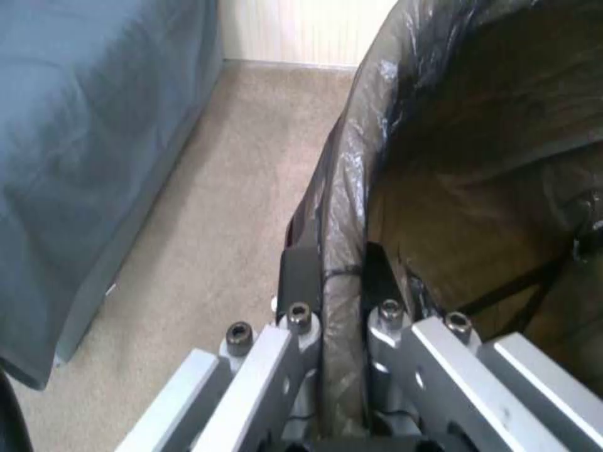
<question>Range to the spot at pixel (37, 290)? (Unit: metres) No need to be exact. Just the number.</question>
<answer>0.39</answer>
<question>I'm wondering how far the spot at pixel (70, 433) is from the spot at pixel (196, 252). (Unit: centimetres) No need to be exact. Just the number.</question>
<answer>30</answer>
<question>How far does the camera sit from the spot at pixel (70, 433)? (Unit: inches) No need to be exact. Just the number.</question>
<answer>19</answer>
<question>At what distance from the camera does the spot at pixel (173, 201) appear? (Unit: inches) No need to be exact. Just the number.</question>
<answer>28</answer>
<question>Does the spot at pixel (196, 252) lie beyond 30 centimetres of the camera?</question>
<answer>yep</answer>
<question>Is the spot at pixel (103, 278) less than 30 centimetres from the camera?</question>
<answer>nope</answer>
